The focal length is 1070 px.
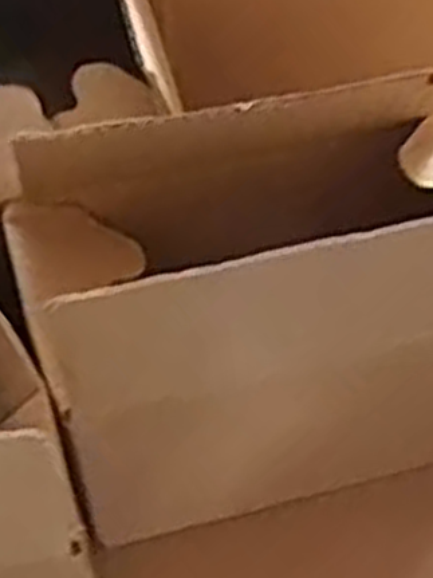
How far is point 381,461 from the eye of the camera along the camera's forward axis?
0.48m

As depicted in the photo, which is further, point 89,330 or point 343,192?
point 343,192

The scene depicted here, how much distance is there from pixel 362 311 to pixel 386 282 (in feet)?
0.05

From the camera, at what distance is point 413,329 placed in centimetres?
40.5

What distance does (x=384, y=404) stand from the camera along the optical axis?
0.45 m

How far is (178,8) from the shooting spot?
0.50 meters

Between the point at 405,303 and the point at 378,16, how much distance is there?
0.679 ft

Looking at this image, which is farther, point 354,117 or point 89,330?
point 354,117

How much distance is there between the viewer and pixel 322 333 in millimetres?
391

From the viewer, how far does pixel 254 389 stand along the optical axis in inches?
16.00

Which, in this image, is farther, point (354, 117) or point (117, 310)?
point (354, 117)

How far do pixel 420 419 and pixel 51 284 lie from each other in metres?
0.17

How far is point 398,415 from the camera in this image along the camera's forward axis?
45.6 centimetres

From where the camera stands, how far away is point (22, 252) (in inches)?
16.77

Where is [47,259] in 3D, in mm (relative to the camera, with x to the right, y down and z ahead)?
(-66, -12, 427)

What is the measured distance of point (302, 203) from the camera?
1.435 ft

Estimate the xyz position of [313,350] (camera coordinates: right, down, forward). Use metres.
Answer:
(0.036, 0.023, 0.396)

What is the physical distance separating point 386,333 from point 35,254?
0.14 metres

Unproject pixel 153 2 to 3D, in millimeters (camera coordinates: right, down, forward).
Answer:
(-29, -135, 503)

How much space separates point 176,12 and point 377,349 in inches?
7.75

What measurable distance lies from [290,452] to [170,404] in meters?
0.09
